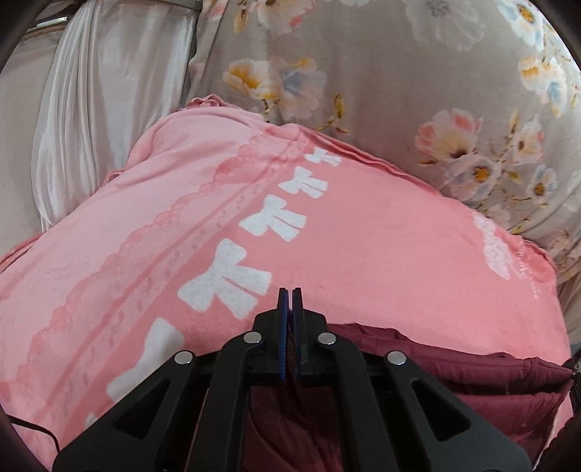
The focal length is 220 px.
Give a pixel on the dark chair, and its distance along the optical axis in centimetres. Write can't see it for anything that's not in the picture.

can't see it

